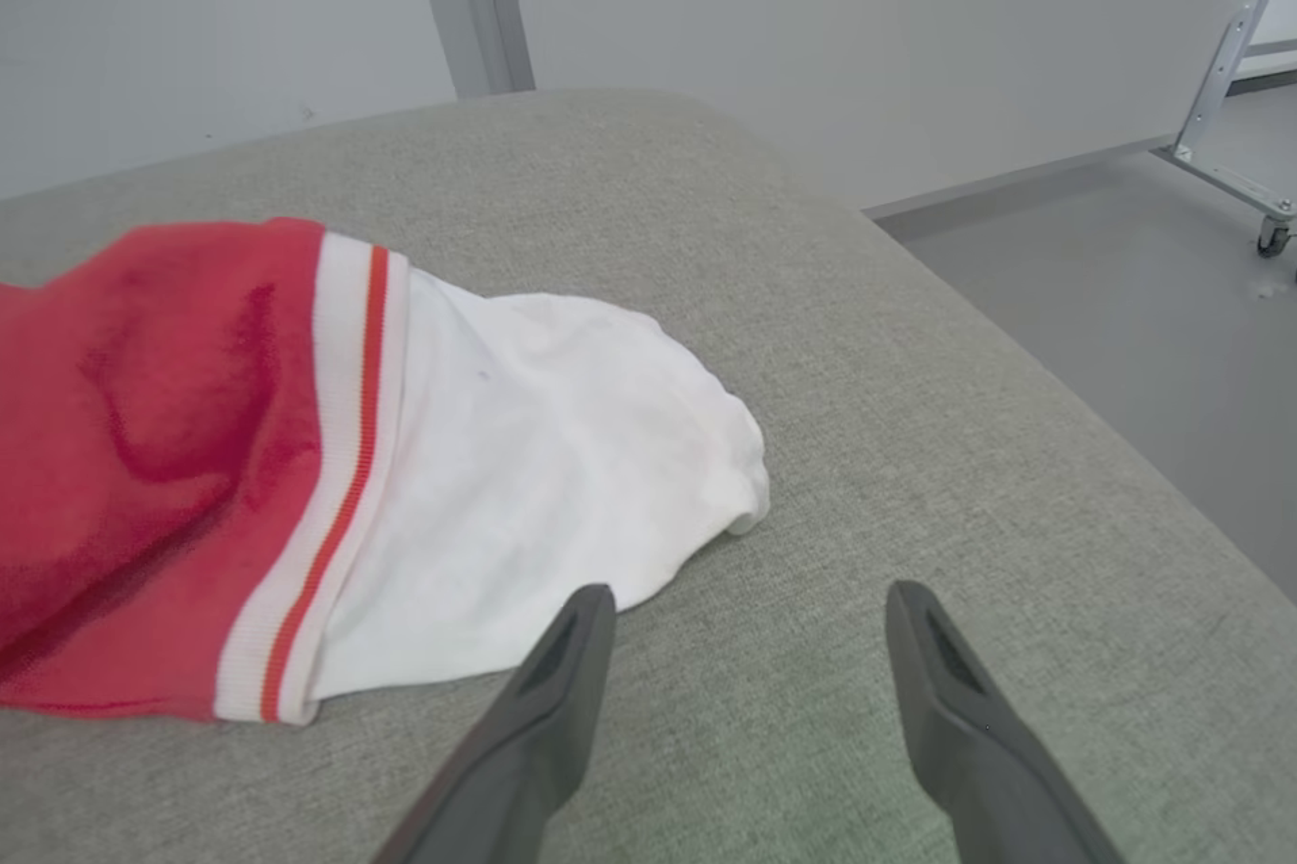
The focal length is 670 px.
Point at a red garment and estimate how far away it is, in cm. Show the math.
Position in the image: (114, 509)
Opposite edges: (137, 230), (137, 713)
Size in the image = 713 - 230 = 483 px
True size ≈ 9.8 cm
Depth = focal length * true size / size in the image = 670 * 9.8 / 483 = 13.6 cm
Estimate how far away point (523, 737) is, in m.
0.080
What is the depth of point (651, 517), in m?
0.159
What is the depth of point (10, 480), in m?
0.117
